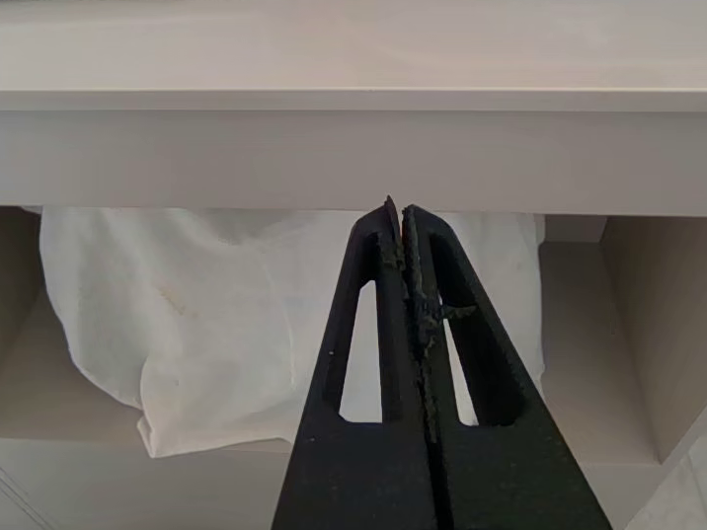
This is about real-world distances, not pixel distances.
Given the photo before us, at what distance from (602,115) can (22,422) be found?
0.73 meters

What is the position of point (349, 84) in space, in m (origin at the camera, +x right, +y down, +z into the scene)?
(-0.002, -0.101, 0.361)

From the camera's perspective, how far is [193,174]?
41.4 centimetres

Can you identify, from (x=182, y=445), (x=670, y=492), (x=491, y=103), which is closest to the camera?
(x=491, y=103)

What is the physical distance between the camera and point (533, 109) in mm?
360

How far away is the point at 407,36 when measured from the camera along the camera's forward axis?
39.4 centimetres

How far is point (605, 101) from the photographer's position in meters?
0.35

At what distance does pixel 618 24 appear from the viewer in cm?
39.6

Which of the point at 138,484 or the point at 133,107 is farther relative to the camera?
the point at 138,484

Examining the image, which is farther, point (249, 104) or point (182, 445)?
point (182, 445)

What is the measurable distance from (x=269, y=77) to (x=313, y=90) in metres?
0.03

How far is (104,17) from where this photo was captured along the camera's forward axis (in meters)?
0.42

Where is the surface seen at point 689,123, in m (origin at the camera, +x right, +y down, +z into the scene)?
(0.192, -0.081, 0.367)

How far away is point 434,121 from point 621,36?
0.419ft

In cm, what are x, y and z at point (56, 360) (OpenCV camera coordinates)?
(-38.0, 12.2, 82.2)

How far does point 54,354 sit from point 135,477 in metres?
0.19

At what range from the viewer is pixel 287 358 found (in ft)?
2.26

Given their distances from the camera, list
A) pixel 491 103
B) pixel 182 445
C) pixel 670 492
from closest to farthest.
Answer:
pixel 491 103 < pixel 182 445 < pixel 670 492

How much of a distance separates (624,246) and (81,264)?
65.3cm

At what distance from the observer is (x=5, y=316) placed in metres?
0.82

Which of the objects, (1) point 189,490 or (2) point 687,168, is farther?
(1) point 189,490

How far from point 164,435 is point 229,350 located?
129 millimetres

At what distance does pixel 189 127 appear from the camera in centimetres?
38.4
